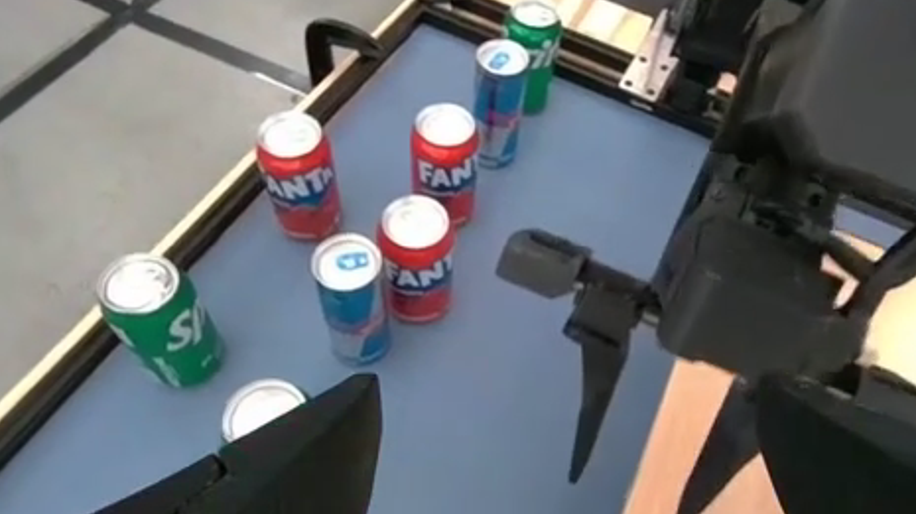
the small blue can at <343, 257> width (real): 5.1 centimetres
the green can at <156, 316> width (real): 6.8 centimetres
camera range to the green can at <156, 316>: 46.7 centimetres
